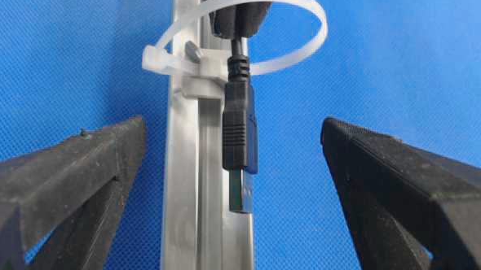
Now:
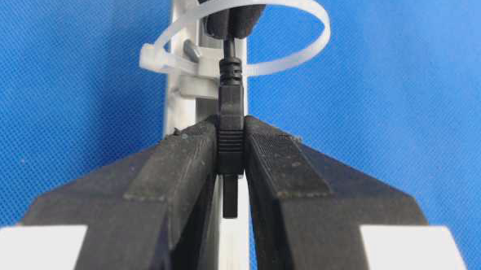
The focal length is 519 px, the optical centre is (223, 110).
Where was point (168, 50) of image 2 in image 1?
[169, 51]
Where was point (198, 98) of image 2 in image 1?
[200, 98]
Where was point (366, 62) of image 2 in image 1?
[366, 62]
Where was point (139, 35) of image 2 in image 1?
[143, 40]
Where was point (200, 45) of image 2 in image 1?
[201, 46]
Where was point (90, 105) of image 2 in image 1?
[96, 109]
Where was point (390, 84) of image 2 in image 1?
[391, 83]
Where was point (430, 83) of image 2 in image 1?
[430, 81]
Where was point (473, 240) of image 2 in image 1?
hidden
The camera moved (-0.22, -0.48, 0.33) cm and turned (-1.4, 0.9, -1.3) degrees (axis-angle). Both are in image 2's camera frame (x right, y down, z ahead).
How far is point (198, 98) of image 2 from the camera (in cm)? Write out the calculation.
Same point in image 1: (200, 98)
Lens distortion: small
Corrected for the turn = (200, 98) rotated by (1.4, -0.9, 1.3) degrees = (192, 85)
Parallax in y = 85 - 98 = -13 px
Pixels from centre = 85 - 110 = -25 px
Depth = (focal length * move down - pixels from centre * move ahead) / parallax = (519 * (-0.48) - (-25) * 0.33) / (-13) = (-249.12 - (-8.25)) / (-13) = -240.87 / (-13) = 18.5 cm
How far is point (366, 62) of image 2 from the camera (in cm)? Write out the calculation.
Same point in image 1: (366, 62)
Lens distortion: small
Corrected for the turn = (366, 62) rotated by (1.4, -0.9, 1.3) degrees = (359, 53)
Parallax in y = 53 - 62 = -9 px, too small to triangulate
Depth: about 23.9 cm
